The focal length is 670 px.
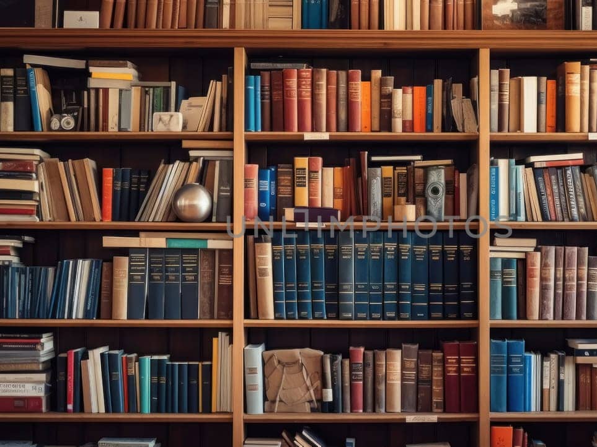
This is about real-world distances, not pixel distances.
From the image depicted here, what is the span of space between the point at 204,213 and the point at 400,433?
52.2 inches

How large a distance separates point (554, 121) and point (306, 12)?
3.78 ft

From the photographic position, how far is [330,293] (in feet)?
9.35

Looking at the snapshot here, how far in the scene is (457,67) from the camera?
3023 mm

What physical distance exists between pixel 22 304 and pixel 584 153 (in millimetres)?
2571

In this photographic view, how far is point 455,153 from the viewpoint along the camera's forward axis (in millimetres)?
3035

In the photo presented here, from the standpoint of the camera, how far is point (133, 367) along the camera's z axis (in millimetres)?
2915

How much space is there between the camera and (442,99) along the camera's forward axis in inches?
112

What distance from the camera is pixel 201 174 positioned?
2.94 metres

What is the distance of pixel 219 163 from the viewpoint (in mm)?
2877

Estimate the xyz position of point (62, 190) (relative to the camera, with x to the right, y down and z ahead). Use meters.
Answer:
(-1.00, -0.14, 2.98)

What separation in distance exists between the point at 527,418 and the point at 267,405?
1097 mm

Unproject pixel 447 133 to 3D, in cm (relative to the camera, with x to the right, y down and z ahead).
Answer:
(63, -38, 275)

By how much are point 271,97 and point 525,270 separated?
4.30ft

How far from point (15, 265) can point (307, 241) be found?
49.3 inches

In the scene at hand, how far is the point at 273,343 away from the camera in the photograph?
3102mm

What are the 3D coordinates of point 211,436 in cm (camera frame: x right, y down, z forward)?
(-39, 97, 310)

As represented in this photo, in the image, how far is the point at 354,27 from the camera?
110 inches
